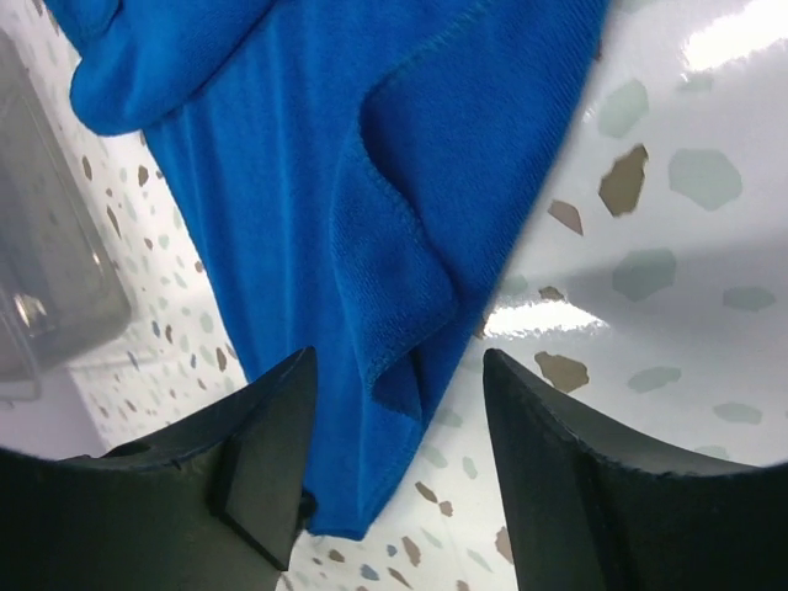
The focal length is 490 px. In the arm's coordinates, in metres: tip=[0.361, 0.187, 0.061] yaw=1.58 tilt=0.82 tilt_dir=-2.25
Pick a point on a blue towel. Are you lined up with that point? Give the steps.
Blue towel: pixel (353, 150)
Going straight down, the gripper lands at: (472, 318)
Error right in the picture ≈ -0.038 m
Error up in the picture ≈ 0.058 m
Picture right, in the arm's axes = (cos(yaw), sin(yaw)) = (cos(1.58), sin(1.58)) = (-0.009, 1.000)
Picture up, in the arm's axes = (-sin(yaw), cos(yaw)) = (-1.000, -0.009)
Move = error right · picture right + error up · picture up = -0.038 · (-0.009, 1.000) + 0.058 · (-1.000, -0.009) = (-0.058, -0.039) m
Goal = tip + move = (0.361, 0.187) + (-0.058, -0.039) = (0.303, 0.148) m
Distance to move = √((-0.058)² + (-0.039)²) = 0.070 m
Lined up (within 0.02 m)? 0.070 ≥ 0.02, so no
